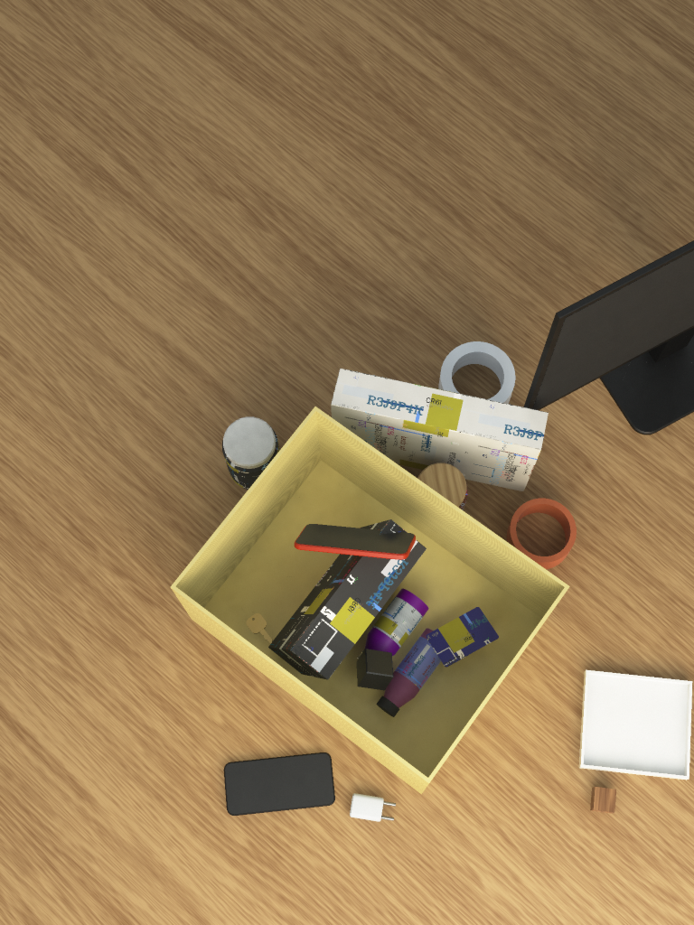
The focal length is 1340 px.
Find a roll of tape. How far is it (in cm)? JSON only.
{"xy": [553, 511], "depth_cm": 190.5}
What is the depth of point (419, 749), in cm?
183.1
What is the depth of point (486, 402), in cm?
176.9
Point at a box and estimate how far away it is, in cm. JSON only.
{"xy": [441, 428], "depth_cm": 176.0}
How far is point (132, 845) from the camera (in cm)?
180.1
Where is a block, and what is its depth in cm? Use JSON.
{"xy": [603, 799], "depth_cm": 178.6}
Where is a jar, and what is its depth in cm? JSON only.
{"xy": [248, 449], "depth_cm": 184.1}
